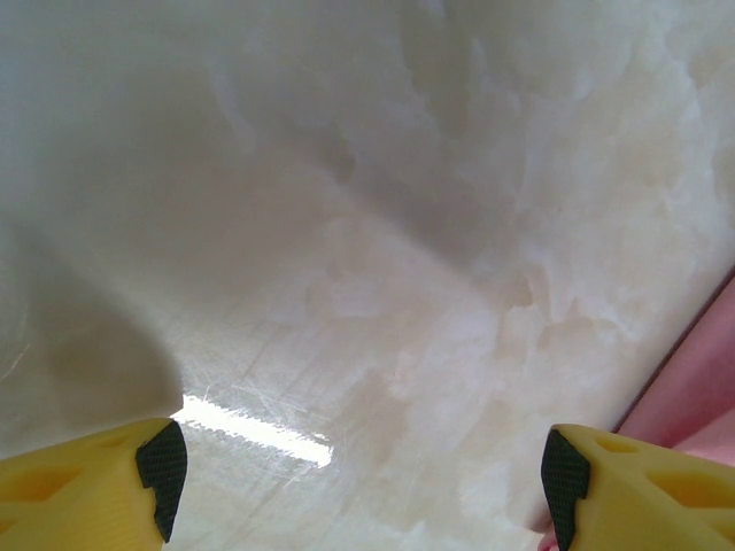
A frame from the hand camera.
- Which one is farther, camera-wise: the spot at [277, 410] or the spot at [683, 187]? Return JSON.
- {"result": "spot at [683, 187]"}
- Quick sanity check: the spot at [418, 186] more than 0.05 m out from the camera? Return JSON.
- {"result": true}
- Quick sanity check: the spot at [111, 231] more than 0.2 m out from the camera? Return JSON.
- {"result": false}
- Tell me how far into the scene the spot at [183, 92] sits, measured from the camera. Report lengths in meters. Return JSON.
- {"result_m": 0.081}
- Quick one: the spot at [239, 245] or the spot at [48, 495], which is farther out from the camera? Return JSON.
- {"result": "spot at [239, 245]"}
